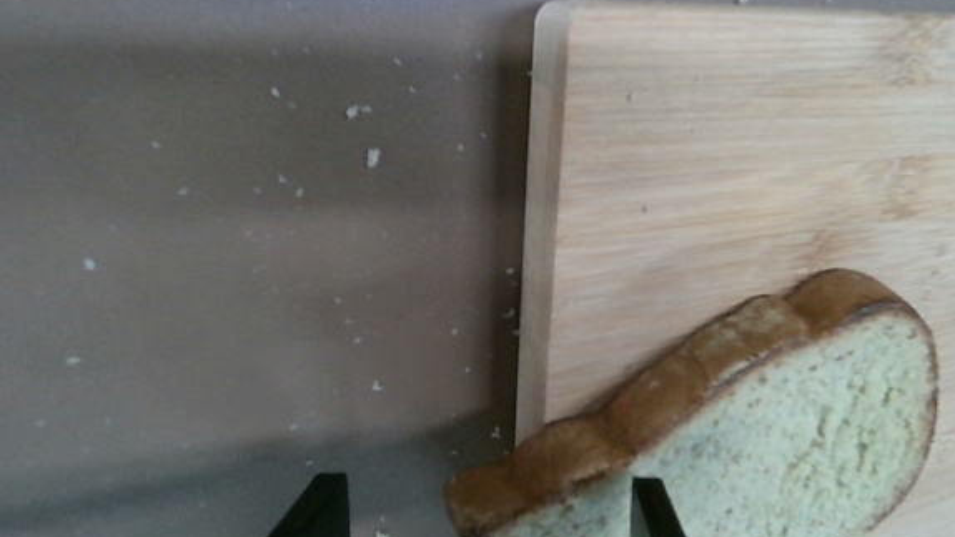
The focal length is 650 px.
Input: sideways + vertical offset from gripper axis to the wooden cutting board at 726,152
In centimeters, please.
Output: right: 5.5, then up: 8.8
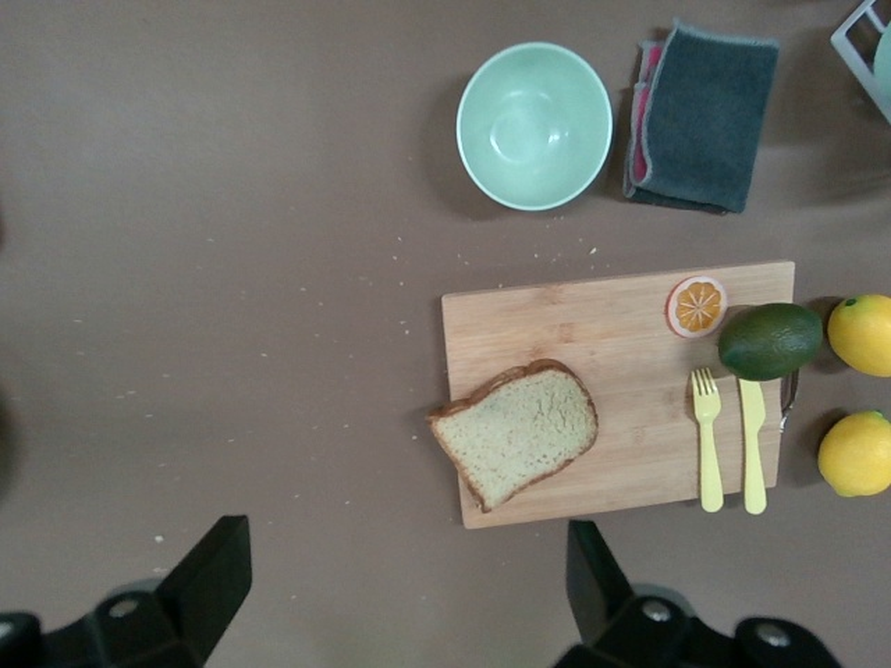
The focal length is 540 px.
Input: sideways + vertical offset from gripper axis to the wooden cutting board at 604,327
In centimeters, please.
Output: right: 15.7, then up: 2.9
